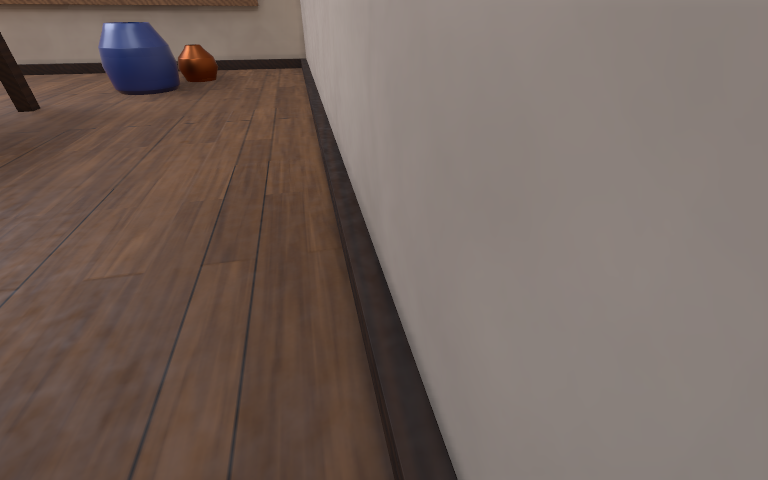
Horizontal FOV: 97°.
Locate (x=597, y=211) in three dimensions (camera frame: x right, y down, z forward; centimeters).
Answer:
(9.5, -1.3, 15.2)

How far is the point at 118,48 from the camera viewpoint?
2.32 metres

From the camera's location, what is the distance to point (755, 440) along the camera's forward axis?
0.343ft

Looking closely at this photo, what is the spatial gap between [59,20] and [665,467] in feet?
15.37

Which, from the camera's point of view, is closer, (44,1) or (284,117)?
(284,117)

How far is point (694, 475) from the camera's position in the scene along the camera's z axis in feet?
0.41

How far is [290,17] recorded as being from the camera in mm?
3441

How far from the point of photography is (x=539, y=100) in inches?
7.10

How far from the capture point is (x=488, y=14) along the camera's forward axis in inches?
8.53

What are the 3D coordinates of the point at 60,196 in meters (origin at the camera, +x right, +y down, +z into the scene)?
(-1.095, -0.147, 1.160)

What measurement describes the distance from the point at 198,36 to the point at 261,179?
3.04m

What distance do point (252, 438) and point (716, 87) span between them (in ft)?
2.00

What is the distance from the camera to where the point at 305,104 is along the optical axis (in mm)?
2291

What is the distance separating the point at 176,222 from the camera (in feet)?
3.36

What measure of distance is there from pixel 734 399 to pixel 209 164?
1578 mm

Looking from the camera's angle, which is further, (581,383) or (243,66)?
(243,66)

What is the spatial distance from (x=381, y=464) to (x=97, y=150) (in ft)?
5.92

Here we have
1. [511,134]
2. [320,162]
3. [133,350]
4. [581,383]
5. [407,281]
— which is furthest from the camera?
[320,162]

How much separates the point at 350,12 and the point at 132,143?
4.737ft

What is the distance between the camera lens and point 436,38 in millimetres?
299

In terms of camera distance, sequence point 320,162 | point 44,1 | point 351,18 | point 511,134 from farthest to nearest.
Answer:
point 44,1, point 320,162, point 351,18, point 511,134

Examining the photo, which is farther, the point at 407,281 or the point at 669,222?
the point at 407,281

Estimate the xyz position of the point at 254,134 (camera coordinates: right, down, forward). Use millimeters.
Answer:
(-658, -536, 1741)
